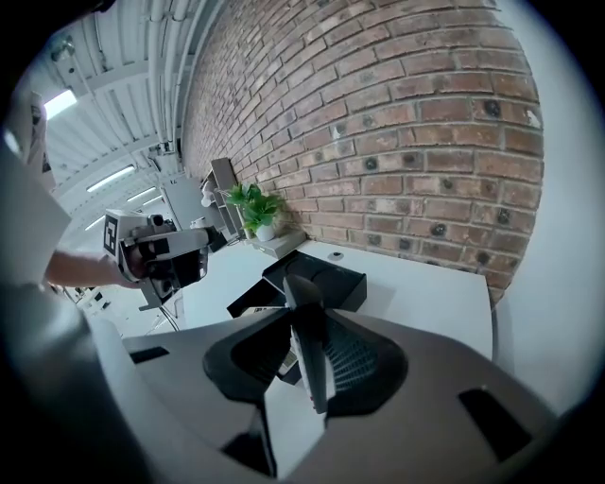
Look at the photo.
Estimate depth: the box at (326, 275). The depth is 33.8 centimetres.
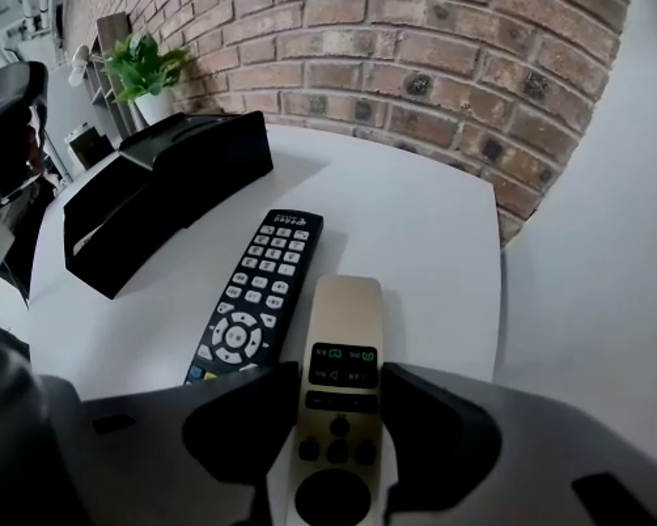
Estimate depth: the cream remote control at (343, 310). The depth is 11.5 centimetres.
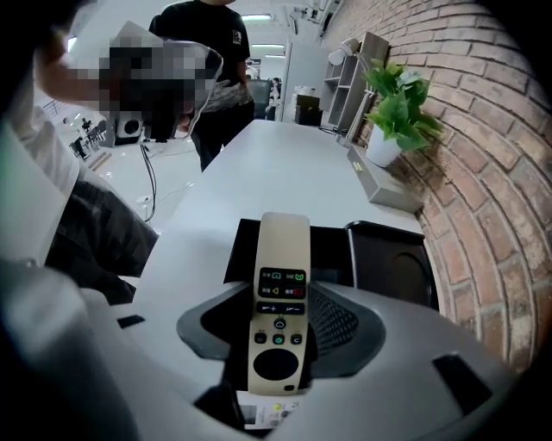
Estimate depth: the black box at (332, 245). The depth is 16.7 centimetres.
